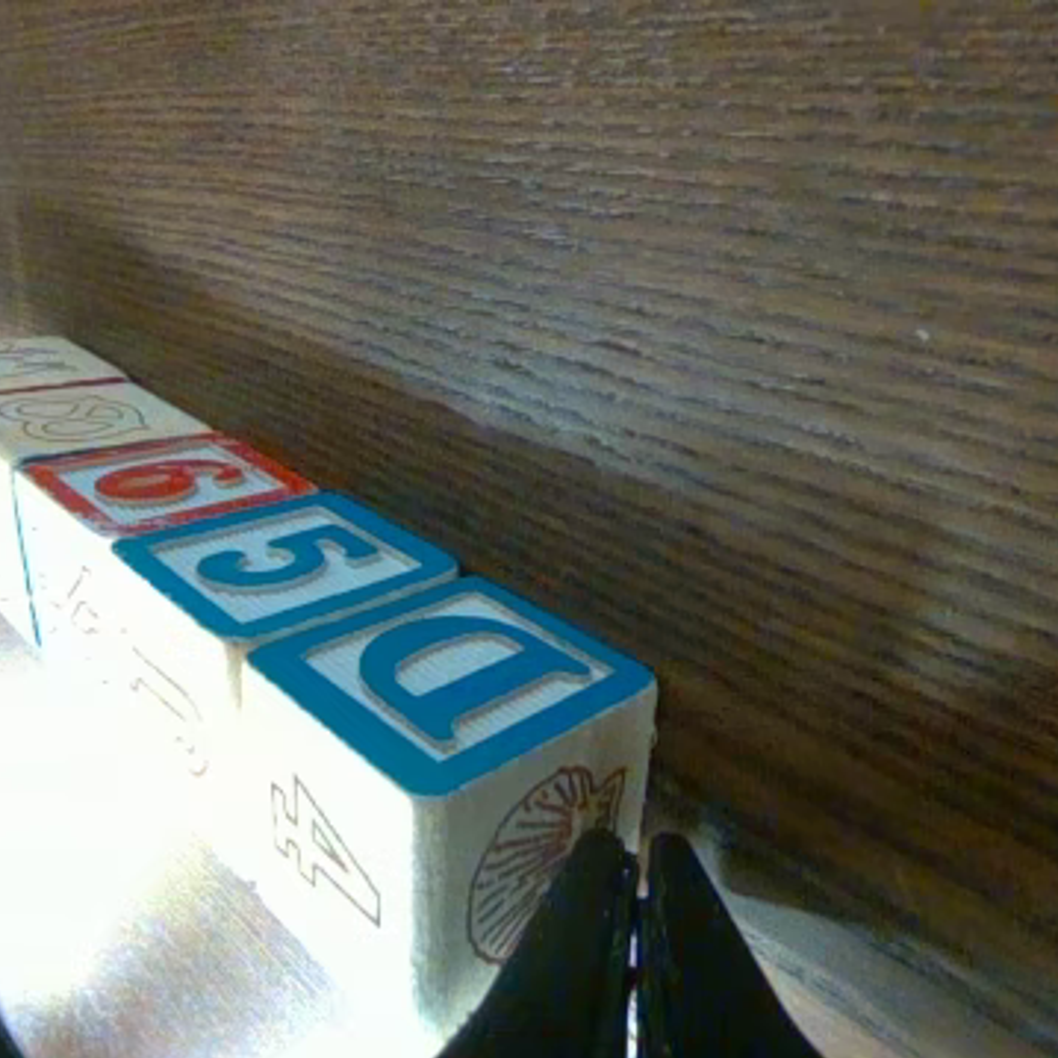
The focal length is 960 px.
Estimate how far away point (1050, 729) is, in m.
0.071
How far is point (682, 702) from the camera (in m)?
0.096
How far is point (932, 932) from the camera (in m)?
0.082
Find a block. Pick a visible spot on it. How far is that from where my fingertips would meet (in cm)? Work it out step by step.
Where the fingertips would meet: at (626, 878), depth: about 9.5 cm
Block: at (449, 720), depth: about 8.5 cm
Ahead = object depth - fingertip depth = 8.5 - 9.5 = -1.0 cm
Right of the fingertips: about -1.6 cm
Down from the fingertips: about -1.8 cm
Straight-line distance = sqrt(ahead^2 + right^2 + down^2) = sqrt((-1.0)^2 + (-1.6)^2 + (-1.8)^2) = 2.6 cm
